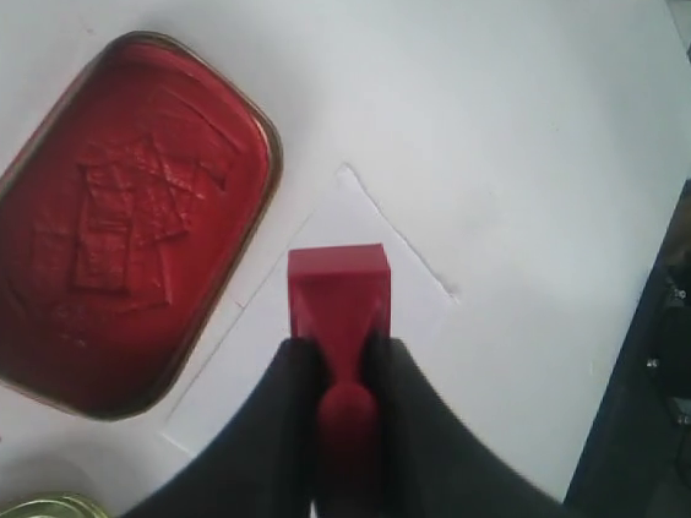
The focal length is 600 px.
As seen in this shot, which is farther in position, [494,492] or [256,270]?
[256,270]

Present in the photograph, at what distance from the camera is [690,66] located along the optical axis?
57.2 centimetres

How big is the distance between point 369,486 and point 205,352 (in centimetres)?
16.2

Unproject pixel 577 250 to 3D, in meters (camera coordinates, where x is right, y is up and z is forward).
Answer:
(0.165, 0.006, 0.435)

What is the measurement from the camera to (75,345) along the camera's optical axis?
21.0cm

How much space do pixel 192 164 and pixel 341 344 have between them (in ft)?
0.491

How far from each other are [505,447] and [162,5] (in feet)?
0.997

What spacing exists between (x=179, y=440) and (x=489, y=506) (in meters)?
0.200

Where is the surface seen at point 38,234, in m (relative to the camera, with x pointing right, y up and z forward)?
(-0.103, 0.008, 0.203)

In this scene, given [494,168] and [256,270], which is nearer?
[256,270]

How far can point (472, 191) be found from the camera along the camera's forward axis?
0.363m

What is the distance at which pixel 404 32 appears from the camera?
1.081 ft

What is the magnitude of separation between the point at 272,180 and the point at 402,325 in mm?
114

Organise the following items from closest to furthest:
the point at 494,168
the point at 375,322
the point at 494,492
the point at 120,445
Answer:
the point at 494,492 → the point at 375,322 → the point at 120,445 → the point at 494,168

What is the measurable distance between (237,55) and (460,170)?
154 millimetres

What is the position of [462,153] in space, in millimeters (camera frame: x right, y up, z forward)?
(70, 63, 358)

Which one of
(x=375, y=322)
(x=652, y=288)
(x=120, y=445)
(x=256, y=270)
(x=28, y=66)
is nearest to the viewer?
(x=375, y=322)

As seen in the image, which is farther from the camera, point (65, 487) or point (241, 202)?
point (241, 202)

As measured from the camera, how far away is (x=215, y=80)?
238mm

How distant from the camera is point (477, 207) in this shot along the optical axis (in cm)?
36.6

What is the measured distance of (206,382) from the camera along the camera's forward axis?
0.826 ft

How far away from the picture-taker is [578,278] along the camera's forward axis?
43.5 cm

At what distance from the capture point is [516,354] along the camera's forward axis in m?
0.385
